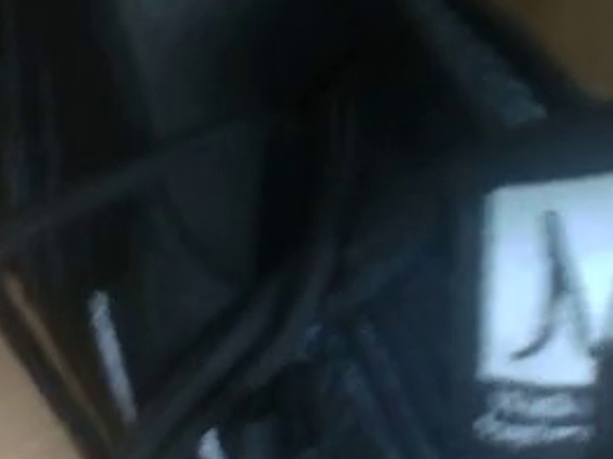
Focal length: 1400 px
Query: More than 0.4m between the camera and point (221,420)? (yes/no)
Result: No
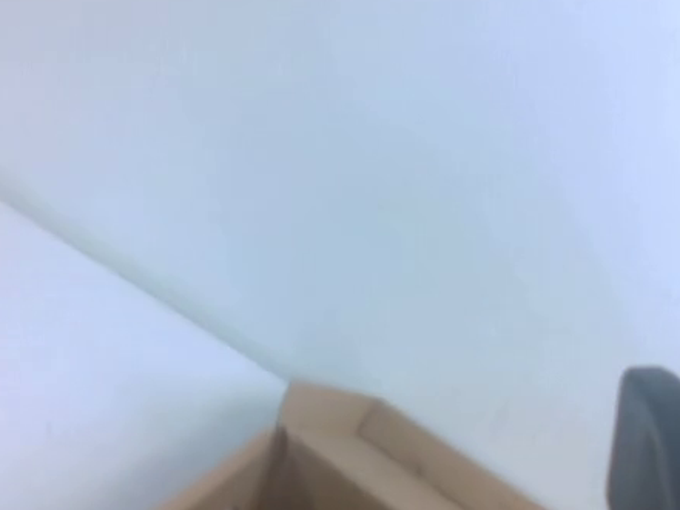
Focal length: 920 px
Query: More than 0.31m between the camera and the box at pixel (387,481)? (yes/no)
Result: Yes
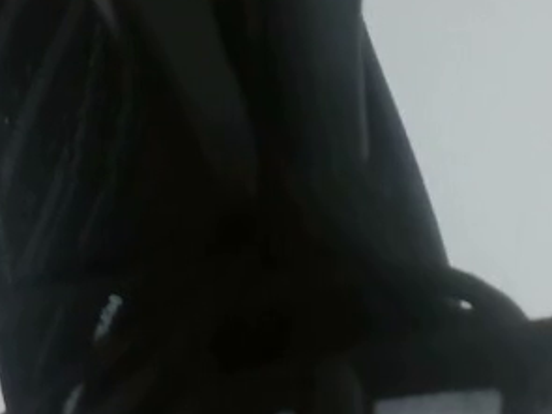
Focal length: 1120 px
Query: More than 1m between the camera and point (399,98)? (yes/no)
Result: No
